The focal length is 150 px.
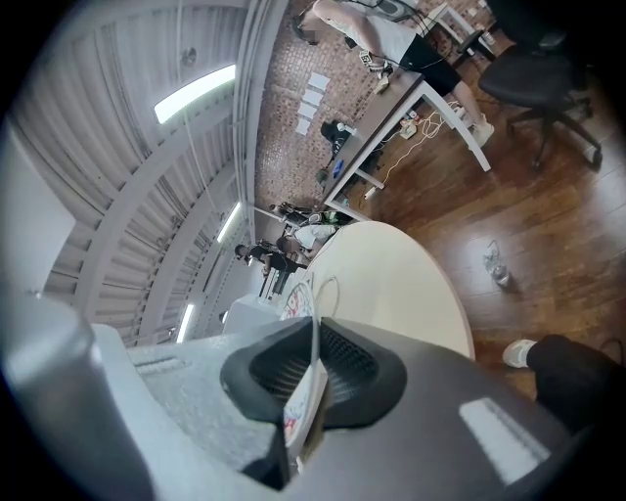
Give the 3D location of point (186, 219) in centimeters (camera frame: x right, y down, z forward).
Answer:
(-253.6, -54.0, 227.7)

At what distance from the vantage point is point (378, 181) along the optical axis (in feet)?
5.492

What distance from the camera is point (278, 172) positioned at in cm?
337.5

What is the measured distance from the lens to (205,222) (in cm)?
315.3

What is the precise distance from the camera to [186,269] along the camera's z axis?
9.394 feet

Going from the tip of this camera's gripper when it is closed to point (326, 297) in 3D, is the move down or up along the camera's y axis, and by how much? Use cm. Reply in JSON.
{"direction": "down", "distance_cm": 12.5}

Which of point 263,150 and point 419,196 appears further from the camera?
point 263,150

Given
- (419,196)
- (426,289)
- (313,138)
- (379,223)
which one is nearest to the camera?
(426,289)

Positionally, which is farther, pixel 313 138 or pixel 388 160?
pixel 313 138

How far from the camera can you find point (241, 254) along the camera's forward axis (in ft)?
7.828

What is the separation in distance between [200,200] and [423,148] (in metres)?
3.750

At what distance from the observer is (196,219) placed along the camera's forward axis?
7.752 feet

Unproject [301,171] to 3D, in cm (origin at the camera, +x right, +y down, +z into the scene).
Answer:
(-36.4, -176.7, 320.1)

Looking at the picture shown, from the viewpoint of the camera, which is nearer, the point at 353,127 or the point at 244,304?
the point at 244,304

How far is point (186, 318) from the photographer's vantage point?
2.339 meters

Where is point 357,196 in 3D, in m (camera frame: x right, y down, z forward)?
(0.695, -0.892, 2.434)

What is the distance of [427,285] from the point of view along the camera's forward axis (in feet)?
0.609

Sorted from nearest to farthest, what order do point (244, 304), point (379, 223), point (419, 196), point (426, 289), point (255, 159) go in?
1. point (426, 289)
2. point (244, 304)
3. point (379, 223)
4. point (419, 196)
5. point (255, 159)

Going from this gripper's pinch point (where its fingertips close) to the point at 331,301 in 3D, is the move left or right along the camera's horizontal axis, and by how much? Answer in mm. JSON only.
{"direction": "right", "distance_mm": 51}

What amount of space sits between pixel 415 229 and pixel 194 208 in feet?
11.689

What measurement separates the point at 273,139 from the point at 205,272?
3931 millimetres

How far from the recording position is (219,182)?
2.737 m

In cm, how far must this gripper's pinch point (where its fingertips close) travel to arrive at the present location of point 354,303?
26.6

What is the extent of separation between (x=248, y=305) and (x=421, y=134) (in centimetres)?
217.4

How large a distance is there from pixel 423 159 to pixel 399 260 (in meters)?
1.562

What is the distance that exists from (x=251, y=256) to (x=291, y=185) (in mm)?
2260

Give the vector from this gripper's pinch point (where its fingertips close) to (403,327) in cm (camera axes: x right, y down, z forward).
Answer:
(14.0, 7.1, 8.7)
